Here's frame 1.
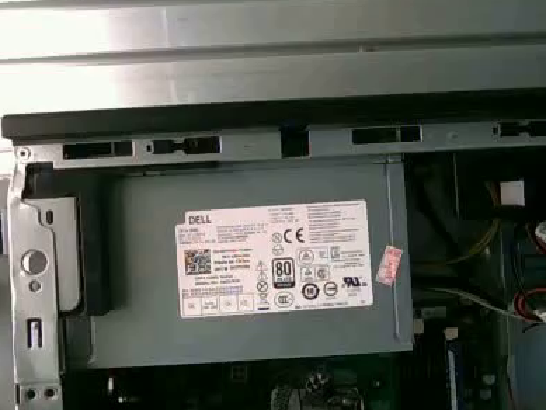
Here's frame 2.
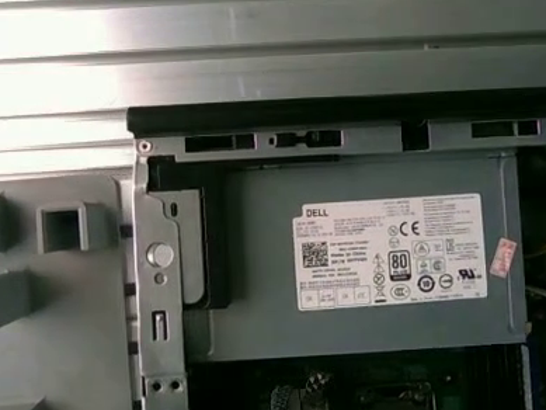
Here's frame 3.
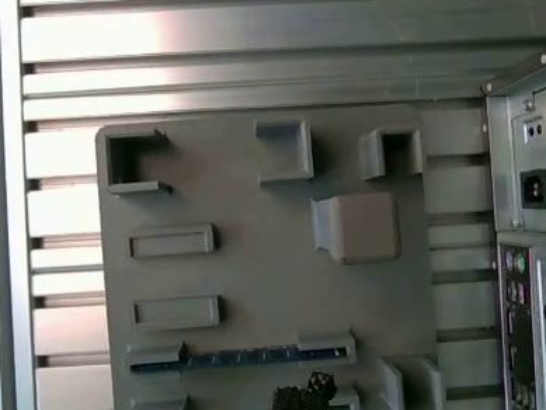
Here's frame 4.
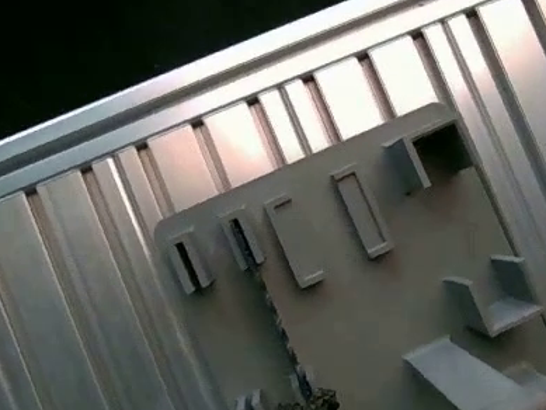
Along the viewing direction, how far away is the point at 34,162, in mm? About 367 mm
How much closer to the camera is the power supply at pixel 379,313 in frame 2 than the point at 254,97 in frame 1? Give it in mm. 157 mm
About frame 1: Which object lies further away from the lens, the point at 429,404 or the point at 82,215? The point at 429,404
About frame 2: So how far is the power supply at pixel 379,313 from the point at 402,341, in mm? About 15 mm
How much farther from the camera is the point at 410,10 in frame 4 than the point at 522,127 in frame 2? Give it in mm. 155 mm
